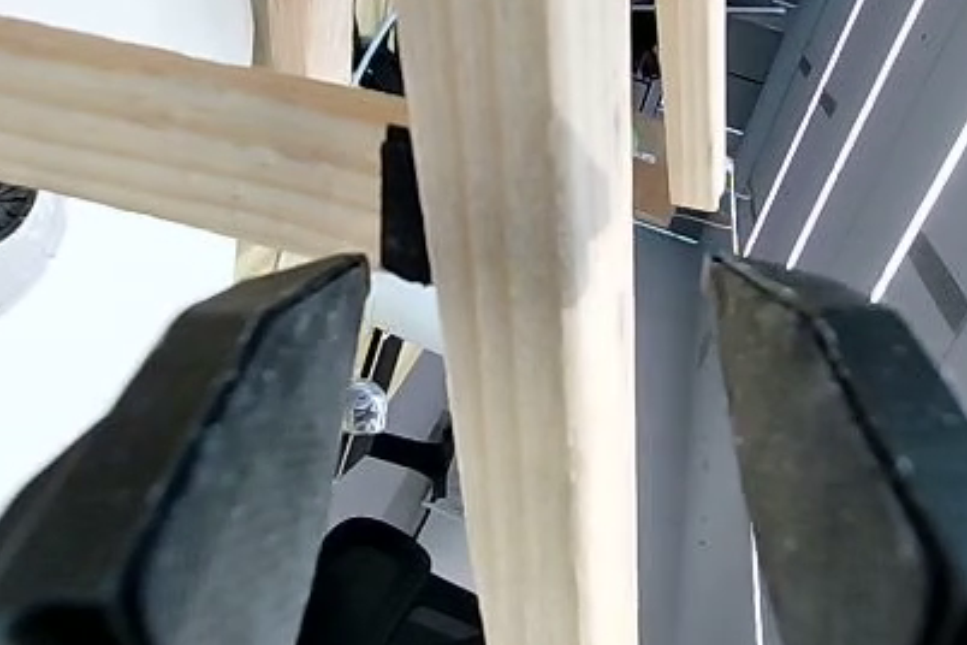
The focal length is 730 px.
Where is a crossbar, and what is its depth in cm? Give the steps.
Pixel: (107, 114)
Opposite edges: (63, 194), (97, 37)
Size in the image = sqrt((97 - 63)**2 + (194 - 37)**2) = 161 px
True size ~ 2.7 cm
Distance from the camera = focal length * true size / size in the image = 730 * 2.7 / 161 = 12.2 cm
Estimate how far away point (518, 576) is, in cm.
10.9
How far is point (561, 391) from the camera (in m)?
0.094
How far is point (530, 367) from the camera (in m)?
0.095
